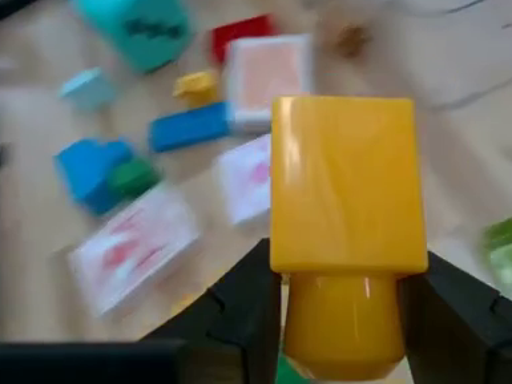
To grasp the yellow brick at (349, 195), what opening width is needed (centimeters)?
3.2cm
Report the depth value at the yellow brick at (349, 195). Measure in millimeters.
91mm
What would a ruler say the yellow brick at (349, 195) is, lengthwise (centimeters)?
6.1cm
